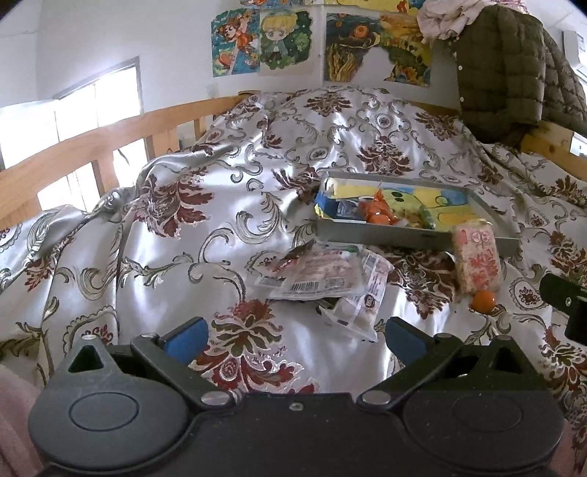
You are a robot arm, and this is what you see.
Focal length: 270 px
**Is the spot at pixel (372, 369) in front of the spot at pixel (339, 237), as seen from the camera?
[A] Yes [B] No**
A

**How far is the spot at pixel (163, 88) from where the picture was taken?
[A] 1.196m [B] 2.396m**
A

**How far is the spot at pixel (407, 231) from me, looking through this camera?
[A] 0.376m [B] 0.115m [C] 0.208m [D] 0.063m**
A

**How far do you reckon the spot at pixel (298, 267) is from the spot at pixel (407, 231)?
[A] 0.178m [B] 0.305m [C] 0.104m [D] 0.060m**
A

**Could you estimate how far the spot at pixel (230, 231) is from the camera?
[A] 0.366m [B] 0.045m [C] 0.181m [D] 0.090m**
A

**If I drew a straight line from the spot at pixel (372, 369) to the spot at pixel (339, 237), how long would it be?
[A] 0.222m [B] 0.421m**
A

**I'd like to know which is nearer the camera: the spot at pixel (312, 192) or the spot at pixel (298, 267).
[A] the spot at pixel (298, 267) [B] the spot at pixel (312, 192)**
A

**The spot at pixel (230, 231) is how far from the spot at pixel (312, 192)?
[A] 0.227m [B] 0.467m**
A

